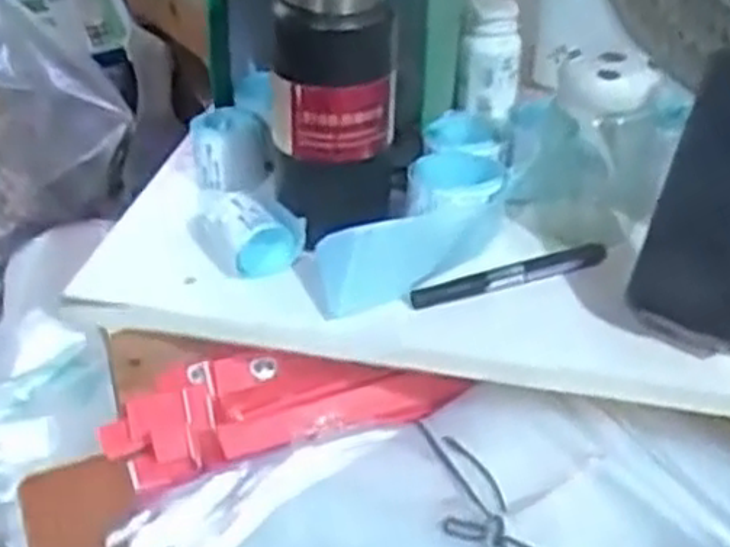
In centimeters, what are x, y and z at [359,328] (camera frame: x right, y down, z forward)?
(-0.4, 3.4, 61.0)

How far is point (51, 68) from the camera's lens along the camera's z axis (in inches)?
56.71

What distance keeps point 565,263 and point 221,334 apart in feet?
0.770

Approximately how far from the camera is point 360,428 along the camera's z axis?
65.0 cm

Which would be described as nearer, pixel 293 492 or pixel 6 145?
pixel 293 492

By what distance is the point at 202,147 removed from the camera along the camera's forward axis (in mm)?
725

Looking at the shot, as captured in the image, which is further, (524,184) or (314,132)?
(524,184)

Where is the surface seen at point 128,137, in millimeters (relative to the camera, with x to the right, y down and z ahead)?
(-340, -196, 1395)

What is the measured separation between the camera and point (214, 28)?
800mm

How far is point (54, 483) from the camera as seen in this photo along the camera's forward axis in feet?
2.162

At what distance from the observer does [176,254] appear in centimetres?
69.3

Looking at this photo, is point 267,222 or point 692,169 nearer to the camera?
point 692,169

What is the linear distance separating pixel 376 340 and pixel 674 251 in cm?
18.8

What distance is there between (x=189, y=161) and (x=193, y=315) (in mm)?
183

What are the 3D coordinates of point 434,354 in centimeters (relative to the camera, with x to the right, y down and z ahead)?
(4.2, 4.9, 59.6)

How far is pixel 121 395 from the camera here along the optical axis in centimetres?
67.3

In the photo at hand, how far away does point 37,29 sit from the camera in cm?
145.7

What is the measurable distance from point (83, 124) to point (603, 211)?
0.903 meters

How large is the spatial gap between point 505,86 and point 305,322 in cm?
29.4

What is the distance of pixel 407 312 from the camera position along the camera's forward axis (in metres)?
0.626

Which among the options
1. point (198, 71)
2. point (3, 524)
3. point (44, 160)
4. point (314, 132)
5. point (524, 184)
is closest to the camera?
point (314, 132)

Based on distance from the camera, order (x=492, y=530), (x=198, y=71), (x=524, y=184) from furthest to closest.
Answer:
(x=198, y=71) → (x=524, y=184) → (x=492, y=530)

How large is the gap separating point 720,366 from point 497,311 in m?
0.139
